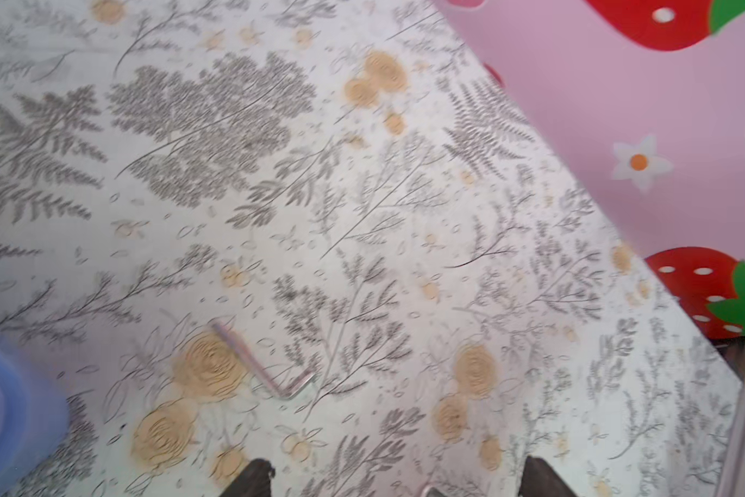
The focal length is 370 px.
How far away is the silver L-shaped hex key near x=251, y=362 from the hand's fingertips?
[a] 10.1 cm
[b] 15.9 cm
b
